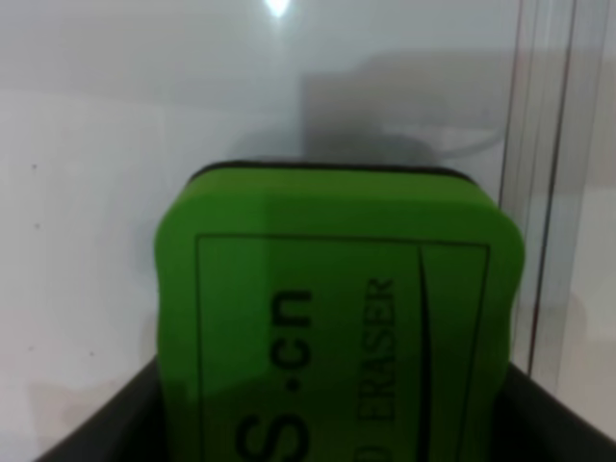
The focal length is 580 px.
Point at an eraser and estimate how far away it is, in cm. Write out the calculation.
Pixel: (337, 328)
Edge pixels: (159, 312), (510, 312)
Span in pixels = 510 − 159 = 351 px
Actual span ≈ 5.5 cm
Distance from the camera = focal length × actual span ÷ span in pixels = 580 × 5.5 ÷ 351 = 9.1 cm
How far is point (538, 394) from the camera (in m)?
0.096
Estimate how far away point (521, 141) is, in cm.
14.1
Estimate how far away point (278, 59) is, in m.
0.130
